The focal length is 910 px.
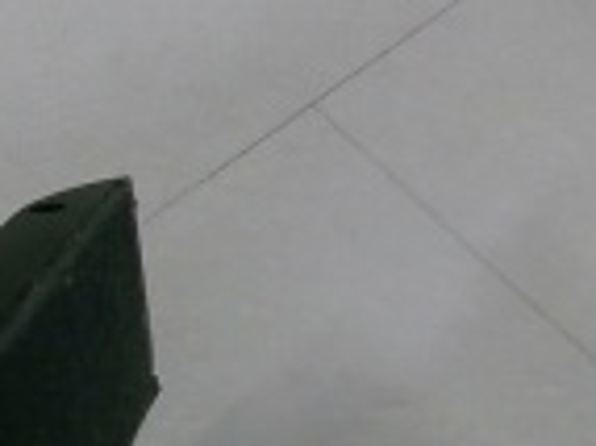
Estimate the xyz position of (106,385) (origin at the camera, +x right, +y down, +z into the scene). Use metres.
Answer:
(-0.021, 0.018, 0.099)

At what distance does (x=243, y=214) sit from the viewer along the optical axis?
150 millimetres

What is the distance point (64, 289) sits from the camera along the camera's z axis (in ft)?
0.290

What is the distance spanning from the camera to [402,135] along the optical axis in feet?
0.515

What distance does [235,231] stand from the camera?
0.486ft

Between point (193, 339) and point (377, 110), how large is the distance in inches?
2.05

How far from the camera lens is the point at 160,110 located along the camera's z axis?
16.1cm

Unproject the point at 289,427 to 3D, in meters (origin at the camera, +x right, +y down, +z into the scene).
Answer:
(-0.001, 0.030, 0.130)

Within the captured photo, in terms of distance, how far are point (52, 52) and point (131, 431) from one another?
0.275ft

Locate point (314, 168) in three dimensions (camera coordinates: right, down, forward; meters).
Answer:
(0.003, -0.009, 0.154)

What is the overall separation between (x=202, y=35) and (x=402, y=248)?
0.056m

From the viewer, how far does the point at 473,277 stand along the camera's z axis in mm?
142

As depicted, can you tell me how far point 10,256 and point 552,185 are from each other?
0.092 metres

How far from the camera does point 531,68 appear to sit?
0.537ft

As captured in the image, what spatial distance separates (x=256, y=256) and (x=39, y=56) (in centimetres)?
5.6

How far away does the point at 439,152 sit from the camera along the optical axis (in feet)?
0.508

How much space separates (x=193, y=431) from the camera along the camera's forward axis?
0.429 feet

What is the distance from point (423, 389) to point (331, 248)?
0.028 metres
